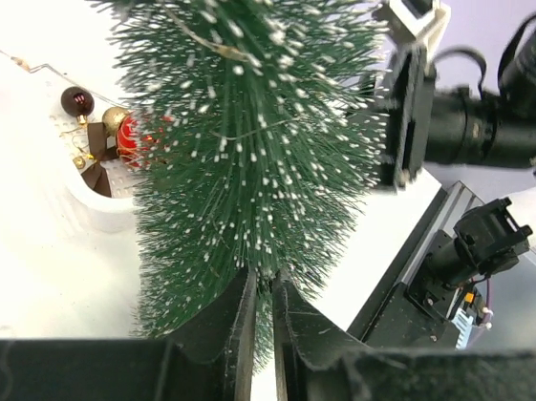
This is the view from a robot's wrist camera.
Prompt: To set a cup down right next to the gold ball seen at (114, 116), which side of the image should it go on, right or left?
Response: Left.

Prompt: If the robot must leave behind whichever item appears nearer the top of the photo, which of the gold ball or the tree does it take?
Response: The tree.

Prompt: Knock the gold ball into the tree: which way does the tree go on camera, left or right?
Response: Right.

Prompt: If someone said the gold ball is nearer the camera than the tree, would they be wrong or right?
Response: Wrong.

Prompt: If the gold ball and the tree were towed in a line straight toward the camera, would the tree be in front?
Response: Yes.

